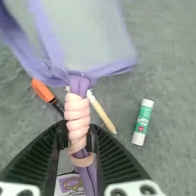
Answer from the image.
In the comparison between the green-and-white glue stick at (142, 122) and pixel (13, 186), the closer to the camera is pixel (13, 186).
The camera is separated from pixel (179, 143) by 0.371 m.
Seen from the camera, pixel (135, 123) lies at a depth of 0.339 m.
